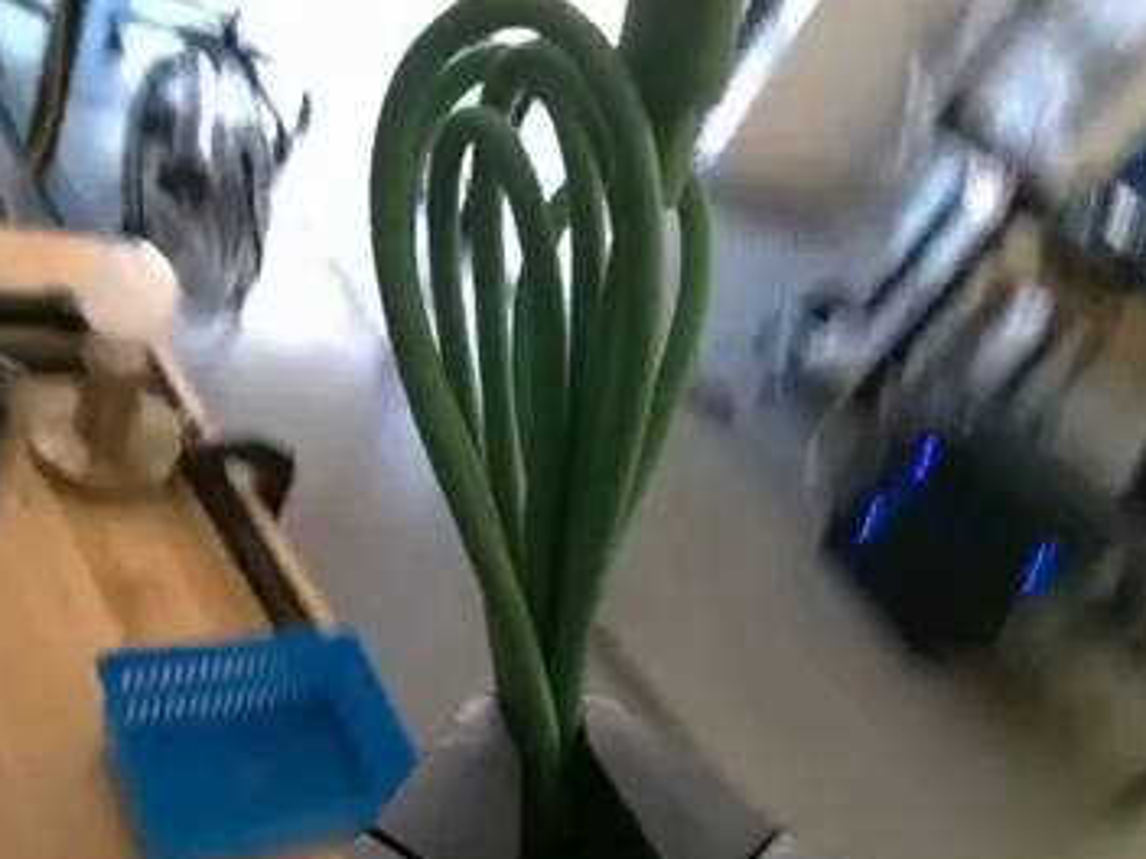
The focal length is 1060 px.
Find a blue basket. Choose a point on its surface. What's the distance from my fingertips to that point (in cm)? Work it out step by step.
Where the fingertips would meet: at (555, 737), depth ≈ 10.9 cm
Blue basket: at (255, 733), depth ≈ 60.0 cm
Ahead = object depth − fingertip depth = 60.0 − 10.9 = 49.1 cm
Right of the fingertips ≈ -12.3 cm
Down from the fingertips ≈ 8.2 cm
Straight-line distance = √(ahead² + right² + down²) = √(49.1² + (-12.3)² + 8.2²) = 51.3 cm
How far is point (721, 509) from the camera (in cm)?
297.0
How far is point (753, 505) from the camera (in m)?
3.072
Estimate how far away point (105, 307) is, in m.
0.614
